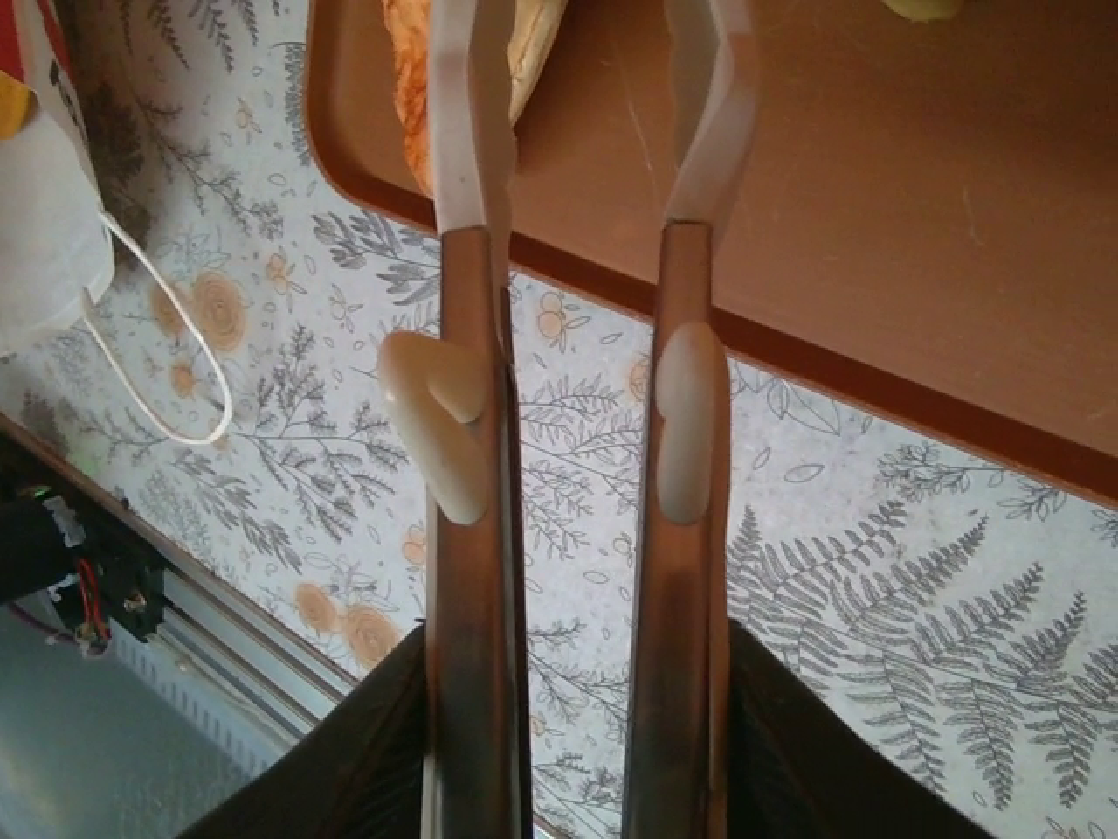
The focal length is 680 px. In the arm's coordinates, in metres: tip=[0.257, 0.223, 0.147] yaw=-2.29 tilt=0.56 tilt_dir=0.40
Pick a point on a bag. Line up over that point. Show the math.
Bag: pixel (48, 305)
Spot straight below the gripper: (575, 653)
Gap right in the image: about -0.366 m
Gap up in the image: about 0.037 m
Image right, in the arm's axes = (cos(yaw), sin(yaw)) = (cos(-2.29), sin(-2.29)) = (-0.659, -0.752)
Image up, in the arm's axes = (-sin(yaw), cos(yaw)) = (0.752, -0.659)
Move = gap right * image right + gap up * image up = -0.366 * (-0.659, -0.752) + 0.037 * (0.752, -0.659) = (0.269, 0.251) m
Target = tip + move = (0.257, 0.223) + (0.269, 0.251) = (0.526, 0.474) m
Distance to move = sqrt(0.269^2 + 0.251^2) = 0.368 m
Lined up before moving (within 0.02 m)? 0.368 >= 0.02, so no
